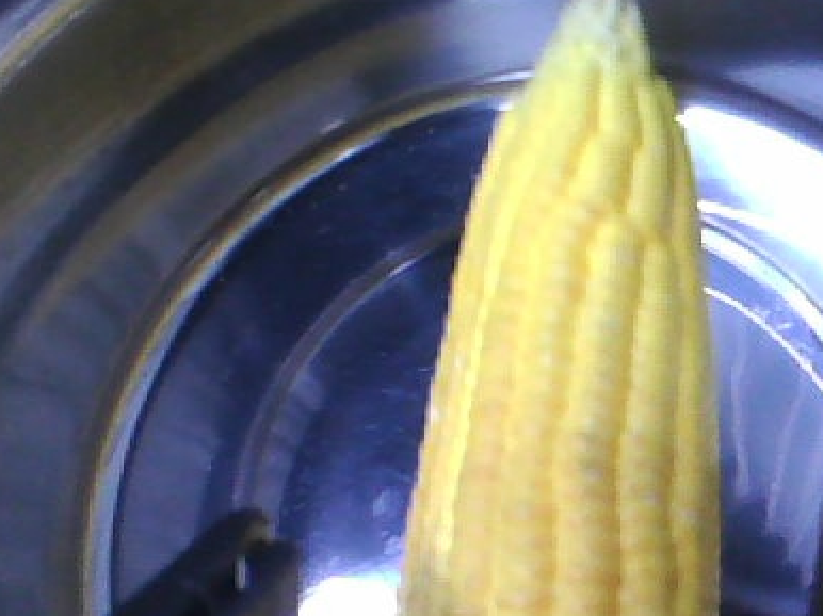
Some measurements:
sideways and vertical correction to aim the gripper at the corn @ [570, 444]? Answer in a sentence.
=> Jog 2 millimetres to the right and 9 millimetres up.
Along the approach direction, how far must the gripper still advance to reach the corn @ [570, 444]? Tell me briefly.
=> 14 millimetres more.
